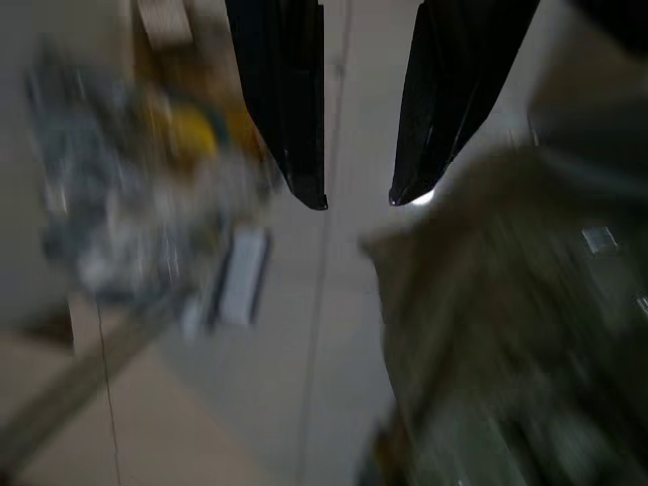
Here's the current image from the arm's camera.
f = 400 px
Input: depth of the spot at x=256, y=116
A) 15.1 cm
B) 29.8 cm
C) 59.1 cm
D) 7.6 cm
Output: D
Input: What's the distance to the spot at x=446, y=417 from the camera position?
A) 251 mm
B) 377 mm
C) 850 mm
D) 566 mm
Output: B
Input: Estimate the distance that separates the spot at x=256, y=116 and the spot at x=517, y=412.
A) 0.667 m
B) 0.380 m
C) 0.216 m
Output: B
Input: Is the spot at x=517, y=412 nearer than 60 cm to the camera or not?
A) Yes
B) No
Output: A
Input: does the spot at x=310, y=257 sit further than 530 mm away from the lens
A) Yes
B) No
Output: A
